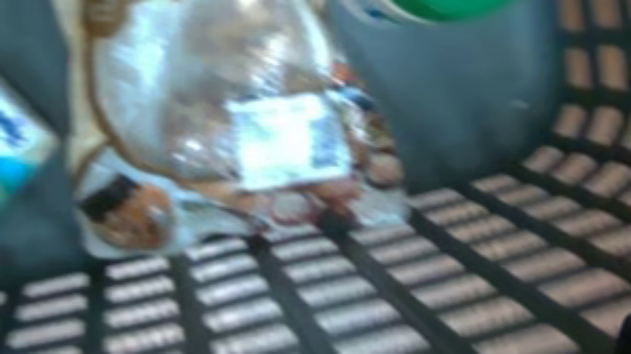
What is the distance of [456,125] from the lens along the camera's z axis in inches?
14.40

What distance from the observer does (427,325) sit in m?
0.230

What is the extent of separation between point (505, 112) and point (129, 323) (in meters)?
0.223

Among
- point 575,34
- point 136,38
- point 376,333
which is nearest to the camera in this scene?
point 376,333

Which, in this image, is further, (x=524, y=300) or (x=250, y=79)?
(x=250, y=79)

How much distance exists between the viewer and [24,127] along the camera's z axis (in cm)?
29.3

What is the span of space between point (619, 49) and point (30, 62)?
0.906 ft

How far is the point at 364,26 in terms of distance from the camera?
34.6 centimetres

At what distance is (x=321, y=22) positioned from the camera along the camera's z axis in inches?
12.37

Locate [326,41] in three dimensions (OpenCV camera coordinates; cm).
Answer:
(0.5, -6.3, 31.4)

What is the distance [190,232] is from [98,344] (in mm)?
77

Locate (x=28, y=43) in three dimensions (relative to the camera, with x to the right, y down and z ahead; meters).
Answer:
(-0.134, -0.062, 0.307)

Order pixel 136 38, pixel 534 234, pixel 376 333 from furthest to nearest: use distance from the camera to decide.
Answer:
pixel 136 38 > pixel 534 234 > pixel 376 333

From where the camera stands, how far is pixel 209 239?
0.315 metres

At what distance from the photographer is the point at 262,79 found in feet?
1.021

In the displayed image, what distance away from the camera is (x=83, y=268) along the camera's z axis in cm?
31.4

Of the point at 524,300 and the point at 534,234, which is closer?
the point at 524,300

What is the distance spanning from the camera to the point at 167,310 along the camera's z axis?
265 millimetres

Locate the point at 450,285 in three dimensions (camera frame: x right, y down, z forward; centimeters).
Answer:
(4.8, 3.8, 25.5)

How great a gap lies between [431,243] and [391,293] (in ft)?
0.154

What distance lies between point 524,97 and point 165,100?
0.191m

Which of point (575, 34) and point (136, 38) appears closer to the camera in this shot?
point (136, 38)

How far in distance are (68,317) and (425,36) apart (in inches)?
8.59
